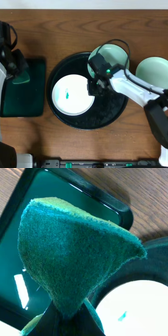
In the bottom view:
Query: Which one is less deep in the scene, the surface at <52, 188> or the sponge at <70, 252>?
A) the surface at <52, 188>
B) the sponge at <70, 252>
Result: B
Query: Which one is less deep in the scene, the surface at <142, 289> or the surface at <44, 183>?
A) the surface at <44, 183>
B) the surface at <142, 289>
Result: A
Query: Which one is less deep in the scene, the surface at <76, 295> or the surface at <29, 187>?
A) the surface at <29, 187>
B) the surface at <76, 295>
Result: B
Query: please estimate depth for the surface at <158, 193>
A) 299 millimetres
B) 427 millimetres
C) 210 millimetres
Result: A
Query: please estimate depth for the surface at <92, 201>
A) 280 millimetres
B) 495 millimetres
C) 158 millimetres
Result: A
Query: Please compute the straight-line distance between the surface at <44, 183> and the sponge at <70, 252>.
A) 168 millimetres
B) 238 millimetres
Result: B
